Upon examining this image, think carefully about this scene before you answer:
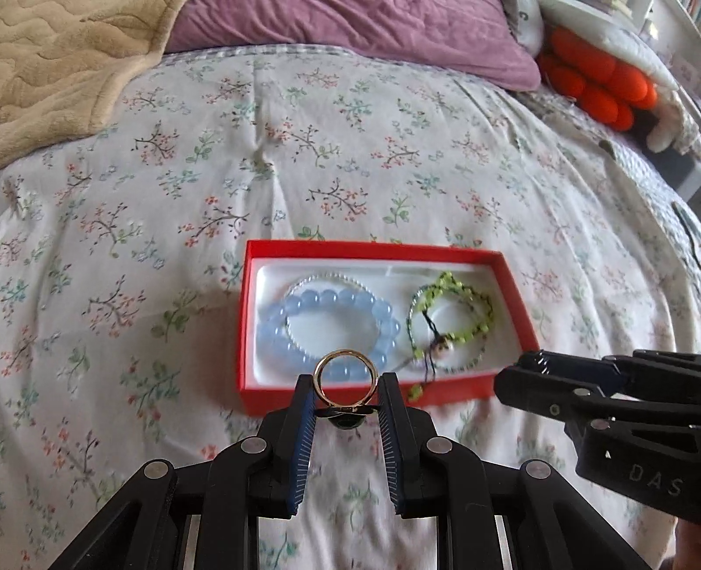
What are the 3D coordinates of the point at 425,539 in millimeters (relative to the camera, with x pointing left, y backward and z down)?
(-47, -156, 155)

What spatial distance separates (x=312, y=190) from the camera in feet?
0.939

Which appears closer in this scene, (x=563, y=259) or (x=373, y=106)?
(x=563, y=259)

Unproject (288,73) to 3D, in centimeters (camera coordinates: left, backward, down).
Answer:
(8.1, -34.0, -28.9)

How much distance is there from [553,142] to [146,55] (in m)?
0.693

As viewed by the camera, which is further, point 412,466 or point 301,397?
point 301,397

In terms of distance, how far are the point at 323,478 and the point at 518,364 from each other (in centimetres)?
13.1

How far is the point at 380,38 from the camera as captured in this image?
1.489ft

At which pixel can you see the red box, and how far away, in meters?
(443, 394), 0.180 meters

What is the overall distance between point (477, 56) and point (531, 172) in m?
0.356

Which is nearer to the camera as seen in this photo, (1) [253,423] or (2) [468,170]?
(1) [253,423]

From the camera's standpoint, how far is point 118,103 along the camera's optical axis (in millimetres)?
277

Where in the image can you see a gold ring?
[346, 378]

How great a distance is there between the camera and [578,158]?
40.7cm

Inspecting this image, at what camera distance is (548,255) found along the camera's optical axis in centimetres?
30.9

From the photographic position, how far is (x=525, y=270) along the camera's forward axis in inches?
11.44

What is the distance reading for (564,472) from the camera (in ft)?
0.610

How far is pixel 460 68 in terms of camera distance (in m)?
0.519

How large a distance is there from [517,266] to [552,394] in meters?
0.208

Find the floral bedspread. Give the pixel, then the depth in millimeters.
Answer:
(306, 175), 296 millimeters
